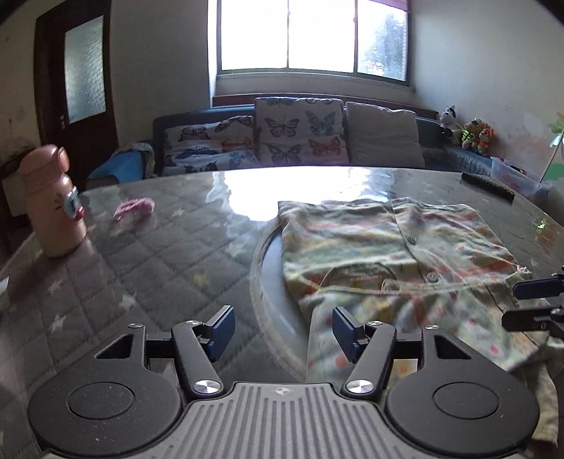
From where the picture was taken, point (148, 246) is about 29 cm away.
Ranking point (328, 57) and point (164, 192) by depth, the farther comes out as point (328, 57).
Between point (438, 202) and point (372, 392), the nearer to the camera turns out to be point (372, 392).
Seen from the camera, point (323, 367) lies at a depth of 16 cm.
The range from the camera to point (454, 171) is 164 cm.
